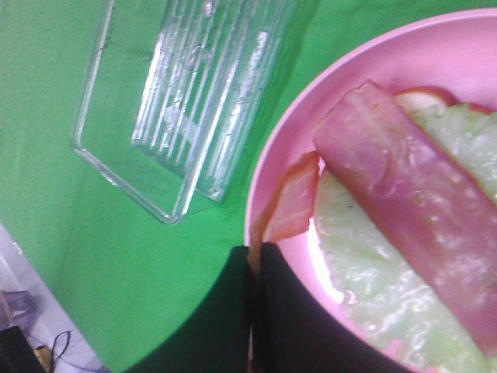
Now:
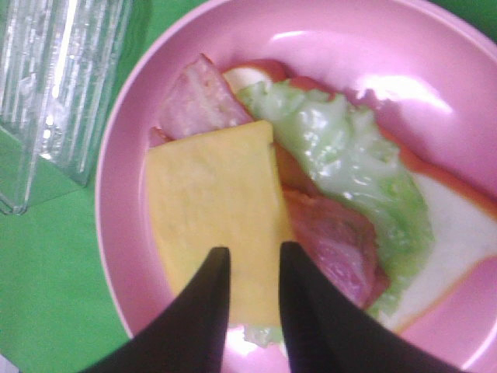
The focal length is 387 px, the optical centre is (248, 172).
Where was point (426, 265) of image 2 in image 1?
out of view
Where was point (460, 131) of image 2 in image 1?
out of view
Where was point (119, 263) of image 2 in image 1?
hidden
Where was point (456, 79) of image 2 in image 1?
out of view
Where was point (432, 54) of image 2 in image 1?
out of view
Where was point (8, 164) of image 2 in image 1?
[153, 181]
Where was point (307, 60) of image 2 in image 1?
[474, 85]
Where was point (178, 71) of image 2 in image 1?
[339, 97]
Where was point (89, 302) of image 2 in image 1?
hidden
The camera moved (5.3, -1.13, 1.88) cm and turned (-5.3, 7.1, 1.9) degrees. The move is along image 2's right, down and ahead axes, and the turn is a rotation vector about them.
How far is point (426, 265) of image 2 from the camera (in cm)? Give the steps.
In image 1: out of view, so can't triangulate
Depth by eye ≈ 13.7 cm
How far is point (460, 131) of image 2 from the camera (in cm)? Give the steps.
In image 1: out of view, so can't triangulate
Depth by eye ≈ 14.0 cm
